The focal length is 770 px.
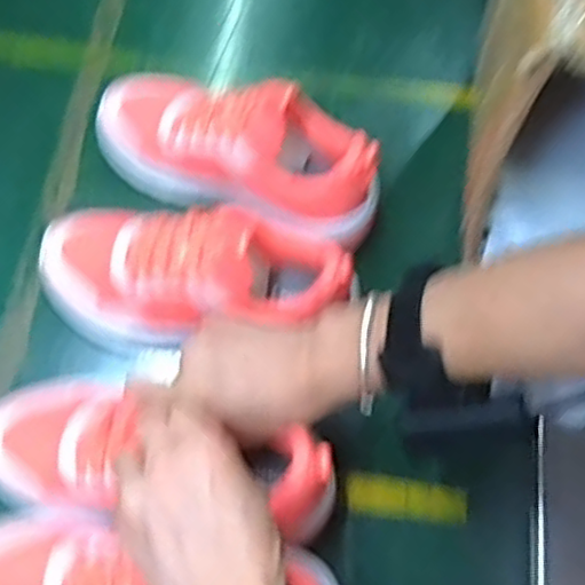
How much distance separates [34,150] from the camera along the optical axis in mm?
643

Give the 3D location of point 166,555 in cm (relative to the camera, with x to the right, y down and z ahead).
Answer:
(-5.9, 12.3, 36.1)

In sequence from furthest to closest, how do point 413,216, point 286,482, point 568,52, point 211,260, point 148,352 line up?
point 413,216 → point 148,352 → point 211,260 → point 286,482 → point 568,52

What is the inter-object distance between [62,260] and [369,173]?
231 mm

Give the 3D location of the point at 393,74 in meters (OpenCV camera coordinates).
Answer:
(0.089, -0.193, 0.676)

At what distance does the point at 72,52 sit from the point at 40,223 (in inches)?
6.74

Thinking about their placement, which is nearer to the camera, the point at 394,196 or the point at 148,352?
the point at 148,352

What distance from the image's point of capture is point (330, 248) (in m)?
0.51

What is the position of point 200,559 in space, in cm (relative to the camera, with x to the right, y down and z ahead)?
(-4.3, 12.3, 35.7)

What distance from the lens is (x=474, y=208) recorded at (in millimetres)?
428

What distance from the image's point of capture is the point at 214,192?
0.59 m

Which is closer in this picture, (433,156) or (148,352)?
(148,352)

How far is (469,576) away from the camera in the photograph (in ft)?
1.77

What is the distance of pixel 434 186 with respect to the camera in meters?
0.65

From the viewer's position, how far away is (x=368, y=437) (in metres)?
0.55

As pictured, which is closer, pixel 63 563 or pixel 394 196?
pixel 63 563

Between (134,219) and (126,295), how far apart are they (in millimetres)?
56

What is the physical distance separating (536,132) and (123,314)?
304 mm

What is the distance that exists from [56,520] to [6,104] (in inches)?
14.21

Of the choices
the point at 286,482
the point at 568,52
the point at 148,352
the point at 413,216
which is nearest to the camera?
the point at 568,52

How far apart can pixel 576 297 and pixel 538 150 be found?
130 mm

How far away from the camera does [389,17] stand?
696 mm

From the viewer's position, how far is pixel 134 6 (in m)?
0.69
